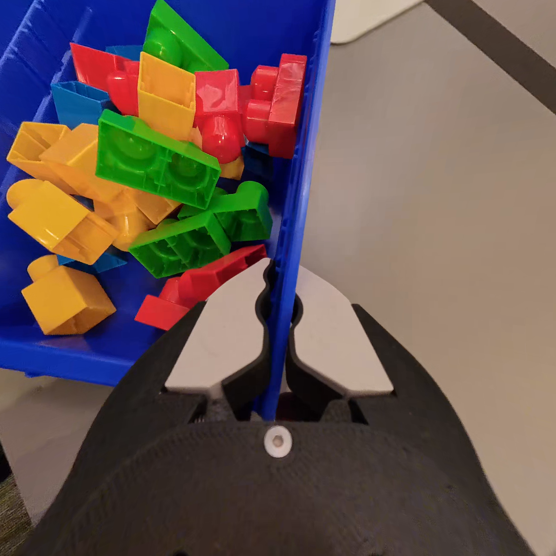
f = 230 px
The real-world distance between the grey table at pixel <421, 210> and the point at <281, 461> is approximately twenty-three centimetres.
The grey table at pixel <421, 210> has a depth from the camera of twenty-one centimetres.
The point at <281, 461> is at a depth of five centimetres.
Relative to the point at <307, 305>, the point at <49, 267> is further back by seven centimetres.
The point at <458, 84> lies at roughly twenty-five centimetres from the camera.
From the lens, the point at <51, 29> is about seventeen centimetres away.
